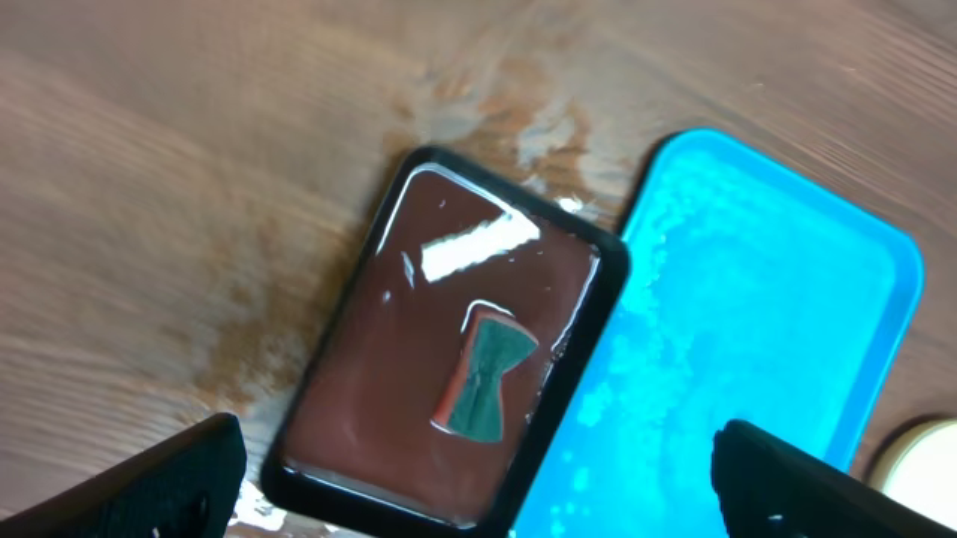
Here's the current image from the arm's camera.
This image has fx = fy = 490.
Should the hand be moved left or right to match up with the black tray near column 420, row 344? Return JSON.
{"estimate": "left"}
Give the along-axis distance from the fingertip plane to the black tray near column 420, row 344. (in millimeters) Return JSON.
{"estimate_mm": 238}
